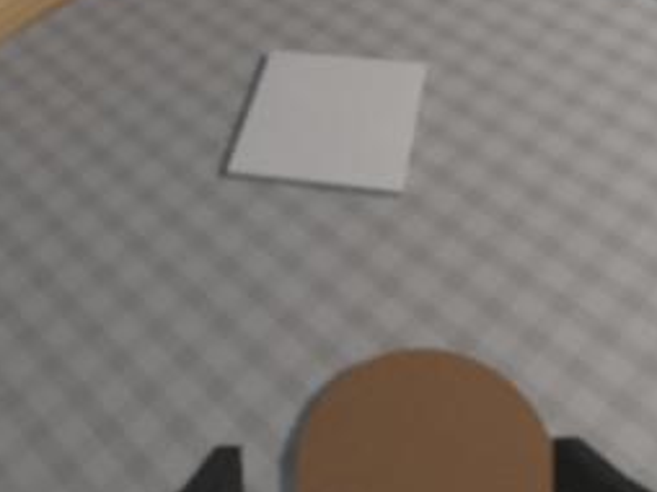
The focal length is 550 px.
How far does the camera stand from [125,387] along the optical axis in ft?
0.74

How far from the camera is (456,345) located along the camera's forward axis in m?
0.22

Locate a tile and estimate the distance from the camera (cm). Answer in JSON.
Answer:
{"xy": [329, 123], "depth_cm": 28.9}

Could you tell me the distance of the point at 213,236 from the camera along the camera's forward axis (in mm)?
263

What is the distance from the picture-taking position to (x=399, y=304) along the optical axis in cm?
23.4

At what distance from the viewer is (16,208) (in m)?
0.28

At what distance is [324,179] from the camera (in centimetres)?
27.0

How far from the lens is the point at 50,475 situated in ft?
0.69

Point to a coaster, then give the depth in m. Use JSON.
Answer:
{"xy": [428, 485], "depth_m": 0.190}

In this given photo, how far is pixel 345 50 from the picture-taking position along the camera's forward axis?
32.3cm
